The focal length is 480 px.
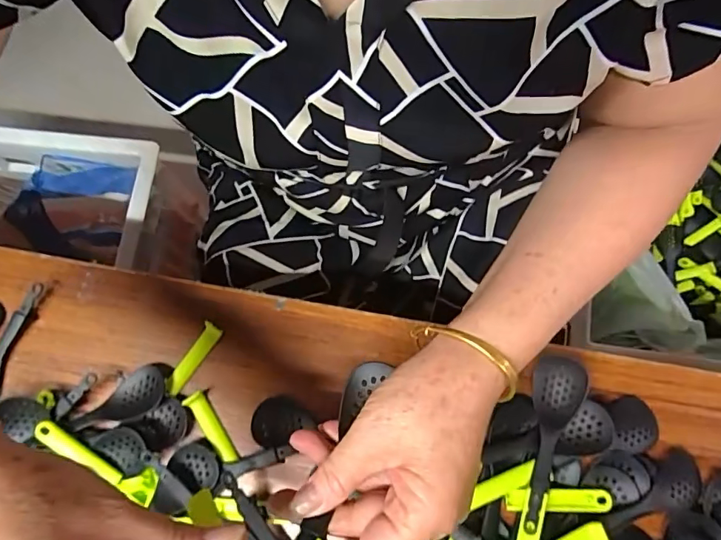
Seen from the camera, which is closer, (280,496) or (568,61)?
(568,61)

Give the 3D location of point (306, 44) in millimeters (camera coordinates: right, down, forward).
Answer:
(-27, -112, 241)

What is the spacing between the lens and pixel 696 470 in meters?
0.38

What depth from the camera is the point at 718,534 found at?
14.36 inches

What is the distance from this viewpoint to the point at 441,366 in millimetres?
252

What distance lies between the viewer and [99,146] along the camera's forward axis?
2.254 feet

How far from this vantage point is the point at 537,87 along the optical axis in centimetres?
26.0

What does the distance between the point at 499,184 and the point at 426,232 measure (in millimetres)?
96

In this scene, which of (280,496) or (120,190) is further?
(120,190)

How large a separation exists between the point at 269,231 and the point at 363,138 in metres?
0.25

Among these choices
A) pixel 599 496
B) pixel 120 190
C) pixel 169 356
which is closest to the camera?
pixel 599 496

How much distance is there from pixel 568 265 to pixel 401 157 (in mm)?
117

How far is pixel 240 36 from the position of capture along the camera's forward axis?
24.1cm

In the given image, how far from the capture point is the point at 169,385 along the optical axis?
0.41 metres

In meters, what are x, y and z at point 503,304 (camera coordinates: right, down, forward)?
(0.078, 0.019, 0.266)

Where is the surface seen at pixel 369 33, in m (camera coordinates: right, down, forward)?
(0.005, -0.120, 0.246)

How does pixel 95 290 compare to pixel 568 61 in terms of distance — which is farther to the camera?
pixel 95 290

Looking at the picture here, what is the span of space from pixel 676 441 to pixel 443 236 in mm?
280

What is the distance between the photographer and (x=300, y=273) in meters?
0.52

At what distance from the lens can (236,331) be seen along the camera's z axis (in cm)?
42.1

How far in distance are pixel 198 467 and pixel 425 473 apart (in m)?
0.23

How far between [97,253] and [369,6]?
3.333ft

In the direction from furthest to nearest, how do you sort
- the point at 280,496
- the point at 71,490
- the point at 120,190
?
the point at 120,190
the point at 280,496
the point at 71,490
